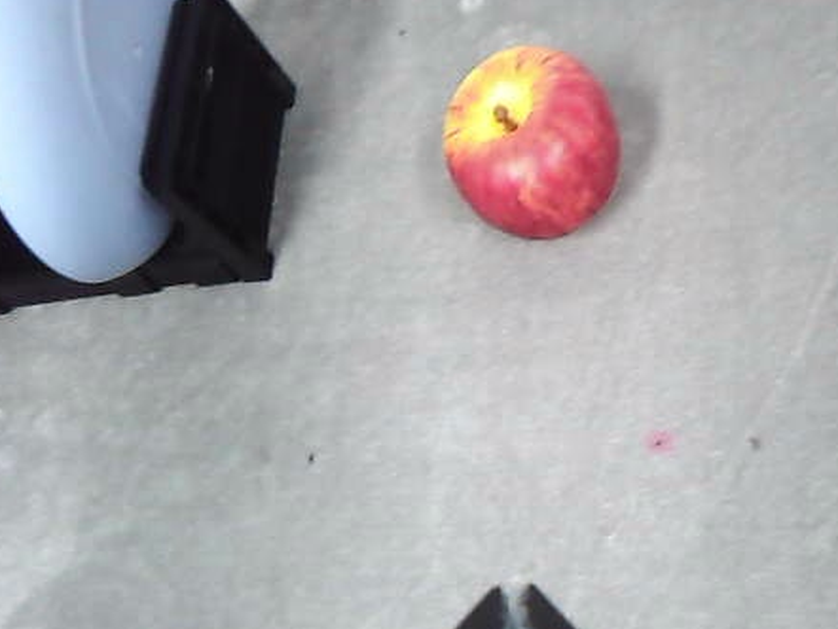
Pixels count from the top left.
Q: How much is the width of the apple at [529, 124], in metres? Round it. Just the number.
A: 0.07
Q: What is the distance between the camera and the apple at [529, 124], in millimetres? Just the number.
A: 342
